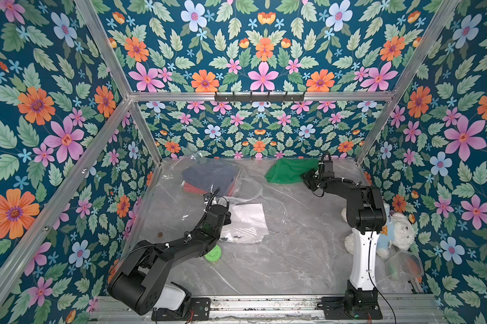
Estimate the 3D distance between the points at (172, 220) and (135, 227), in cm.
18.8
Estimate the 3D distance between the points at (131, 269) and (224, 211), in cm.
32.5
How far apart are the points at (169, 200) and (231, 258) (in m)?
0.438
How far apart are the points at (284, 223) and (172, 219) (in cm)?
52.6
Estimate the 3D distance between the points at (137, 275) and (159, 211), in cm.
58.0
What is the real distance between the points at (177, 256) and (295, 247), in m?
0.547
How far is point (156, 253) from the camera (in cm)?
49.0
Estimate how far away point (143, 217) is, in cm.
101.3
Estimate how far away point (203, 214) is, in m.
0.717
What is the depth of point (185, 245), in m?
0.556
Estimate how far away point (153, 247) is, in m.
0.492
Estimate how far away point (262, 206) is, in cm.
101.9
